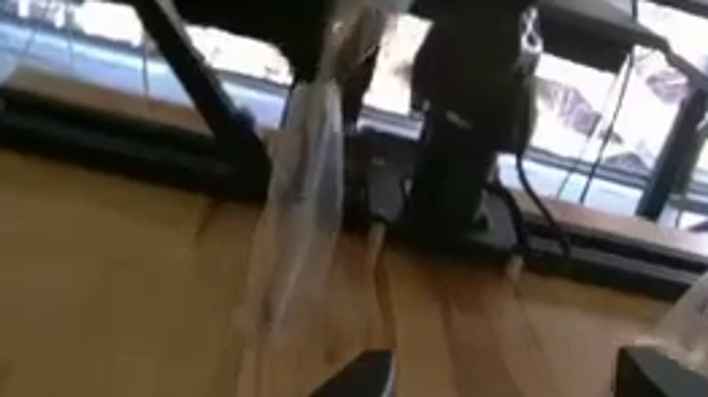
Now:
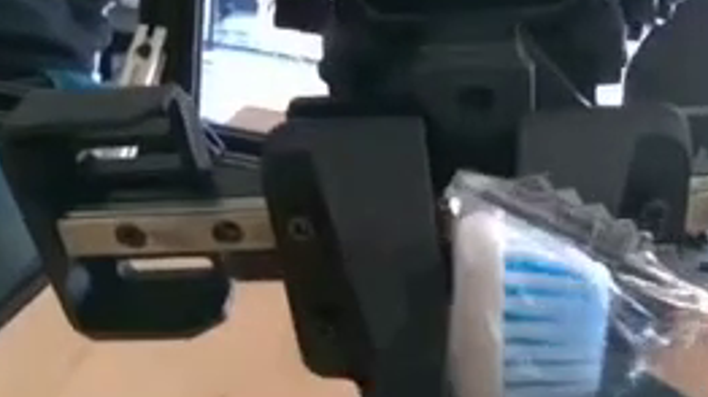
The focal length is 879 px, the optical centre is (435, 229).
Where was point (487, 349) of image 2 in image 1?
moved
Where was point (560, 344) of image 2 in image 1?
moved
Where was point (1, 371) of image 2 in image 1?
out of view
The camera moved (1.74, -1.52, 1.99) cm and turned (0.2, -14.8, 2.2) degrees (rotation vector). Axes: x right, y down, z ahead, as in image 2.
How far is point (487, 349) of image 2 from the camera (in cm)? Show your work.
Same point in image 1: it moved, so can't triangulate
Depth by eye ≈ 8.8 cm
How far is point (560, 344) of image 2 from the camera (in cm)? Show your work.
Same point in image 1: it moved, so can't triangulate
Depth by eye ≈ 9.0 cm
